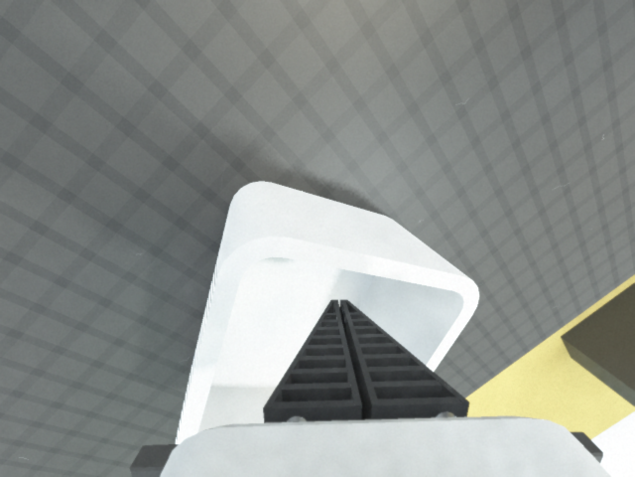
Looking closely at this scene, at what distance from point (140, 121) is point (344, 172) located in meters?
0.107

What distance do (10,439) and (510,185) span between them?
0.400 metres

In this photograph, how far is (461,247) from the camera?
207mm

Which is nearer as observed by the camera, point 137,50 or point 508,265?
point 137,50

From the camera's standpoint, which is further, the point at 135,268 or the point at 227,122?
the point at 135,268

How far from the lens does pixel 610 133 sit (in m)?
0.192

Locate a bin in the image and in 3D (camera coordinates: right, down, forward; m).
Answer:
(304,292), at (-0.009, 0.038, 0.186)

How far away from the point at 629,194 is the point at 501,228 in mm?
127

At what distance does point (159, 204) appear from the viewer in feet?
0.465

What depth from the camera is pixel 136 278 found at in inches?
6.16

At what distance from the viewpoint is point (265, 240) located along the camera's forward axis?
0.085 m

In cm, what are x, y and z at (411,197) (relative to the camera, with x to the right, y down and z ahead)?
(6.3, -2.8, 17.6)

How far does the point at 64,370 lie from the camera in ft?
0.564

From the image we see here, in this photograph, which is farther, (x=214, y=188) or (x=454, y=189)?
(x=454, y=189)

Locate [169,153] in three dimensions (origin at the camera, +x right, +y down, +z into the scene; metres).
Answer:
(-0.075, -0.043, 0.132)

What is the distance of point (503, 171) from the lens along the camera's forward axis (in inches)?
7.27

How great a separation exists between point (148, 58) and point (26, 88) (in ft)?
0.167

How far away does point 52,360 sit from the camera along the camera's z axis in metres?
0.167
